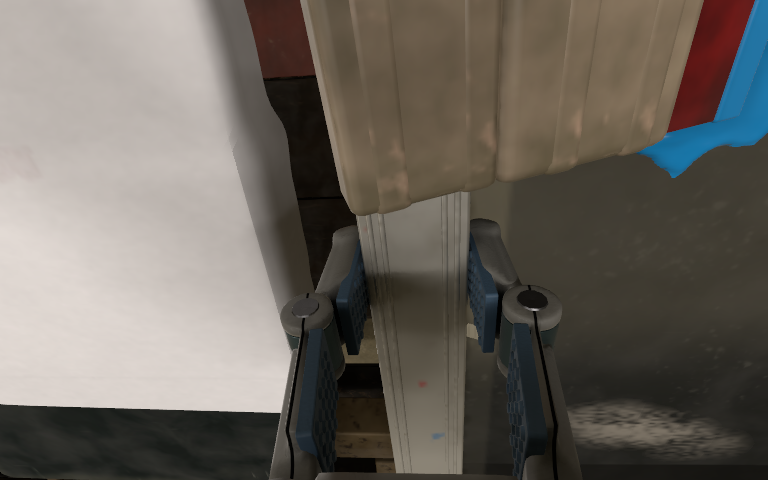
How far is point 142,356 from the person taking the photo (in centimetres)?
27.2

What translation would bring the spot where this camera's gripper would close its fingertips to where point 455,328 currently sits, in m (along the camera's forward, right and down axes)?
(0.004, 0.015, 0.022)

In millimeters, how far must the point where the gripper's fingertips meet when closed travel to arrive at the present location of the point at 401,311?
17

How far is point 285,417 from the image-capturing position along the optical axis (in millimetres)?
84

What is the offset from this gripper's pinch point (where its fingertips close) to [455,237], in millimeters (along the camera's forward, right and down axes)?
(-18, 11, -12)

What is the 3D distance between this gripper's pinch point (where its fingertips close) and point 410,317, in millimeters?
18

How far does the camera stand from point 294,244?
253 mm

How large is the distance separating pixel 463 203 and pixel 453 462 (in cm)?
15.0

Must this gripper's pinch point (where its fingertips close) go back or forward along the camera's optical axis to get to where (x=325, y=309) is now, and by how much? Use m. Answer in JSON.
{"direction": "back", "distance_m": 0.033}

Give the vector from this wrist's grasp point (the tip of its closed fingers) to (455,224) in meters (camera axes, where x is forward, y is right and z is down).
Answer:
(-0.020, 0.011, -0.016)

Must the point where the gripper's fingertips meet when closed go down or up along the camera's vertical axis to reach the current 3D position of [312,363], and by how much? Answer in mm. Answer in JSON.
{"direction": "down", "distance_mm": 19}

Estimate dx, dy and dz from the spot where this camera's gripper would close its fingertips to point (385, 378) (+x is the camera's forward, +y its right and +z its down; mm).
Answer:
(23, -11, 49)

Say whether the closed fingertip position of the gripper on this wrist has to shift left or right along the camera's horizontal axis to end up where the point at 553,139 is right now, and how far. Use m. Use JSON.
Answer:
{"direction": "right", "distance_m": 0.028}

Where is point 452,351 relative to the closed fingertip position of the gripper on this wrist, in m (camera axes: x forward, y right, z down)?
(0.011, 0.015, 0.033)

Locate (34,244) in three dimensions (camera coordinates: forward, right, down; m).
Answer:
(0.222, -0.211, 0.003)

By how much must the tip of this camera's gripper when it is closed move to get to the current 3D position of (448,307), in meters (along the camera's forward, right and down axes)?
(-0.001, 0.012, 0.014)

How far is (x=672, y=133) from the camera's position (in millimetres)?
115

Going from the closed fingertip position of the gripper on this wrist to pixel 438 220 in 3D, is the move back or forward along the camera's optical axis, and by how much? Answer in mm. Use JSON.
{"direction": "back", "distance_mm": 20}
